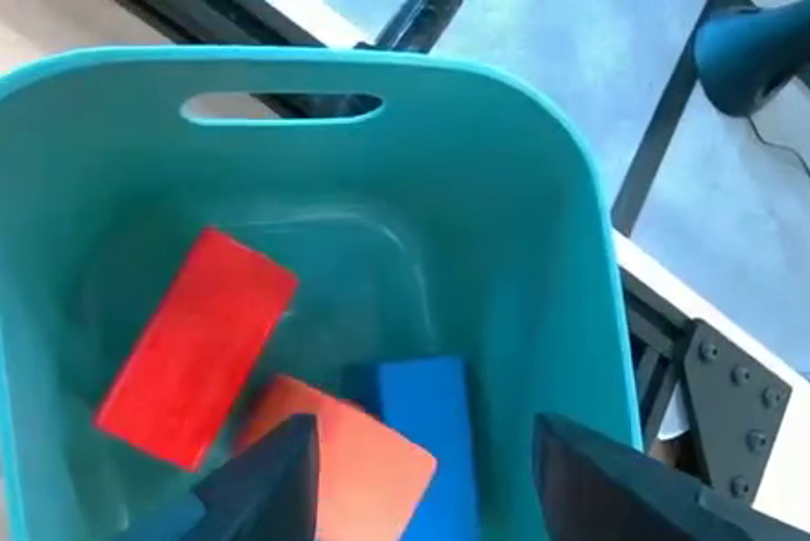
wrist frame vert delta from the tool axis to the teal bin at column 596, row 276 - up: 0.6 inches
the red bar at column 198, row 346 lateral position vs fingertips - left: 2.3 inches
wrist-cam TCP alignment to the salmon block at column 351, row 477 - left: 0.7 inches; down: 1.5 inches
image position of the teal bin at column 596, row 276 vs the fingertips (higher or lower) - higher
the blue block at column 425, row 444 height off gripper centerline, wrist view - down: 1.6 inches
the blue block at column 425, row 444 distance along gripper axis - 2.6 inches
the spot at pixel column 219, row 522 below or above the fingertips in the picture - below
